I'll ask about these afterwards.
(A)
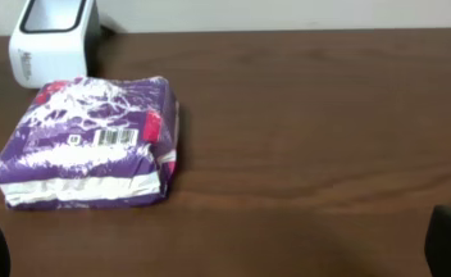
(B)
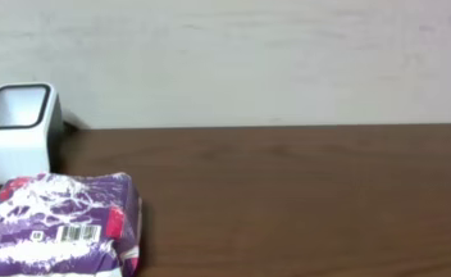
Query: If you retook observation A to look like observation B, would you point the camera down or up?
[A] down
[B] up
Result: [B]
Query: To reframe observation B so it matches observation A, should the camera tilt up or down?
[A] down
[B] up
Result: [A]
